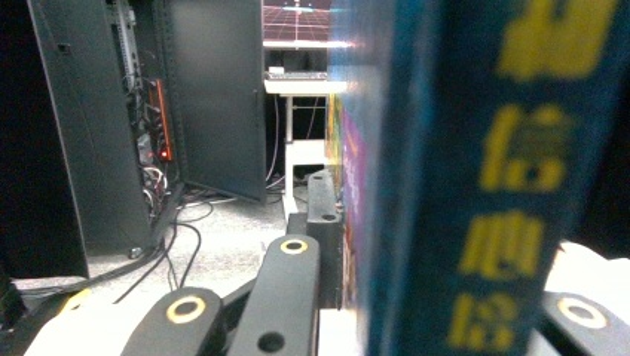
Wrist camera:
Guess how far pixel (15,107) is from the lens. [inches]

The camera is 35.5 inches from pixel (15,107).

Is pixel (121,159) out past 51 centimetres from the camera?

yes

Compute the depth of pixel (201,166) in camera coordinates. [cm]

Roughly 170.6 centimetres.

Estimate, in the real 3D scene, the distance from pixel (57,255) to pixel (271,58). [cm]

Estimated: 117.7 centimetres.

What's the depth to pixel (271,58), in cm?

Close to 155.9 centimetres.

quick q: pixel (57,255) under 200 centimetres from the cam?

yes

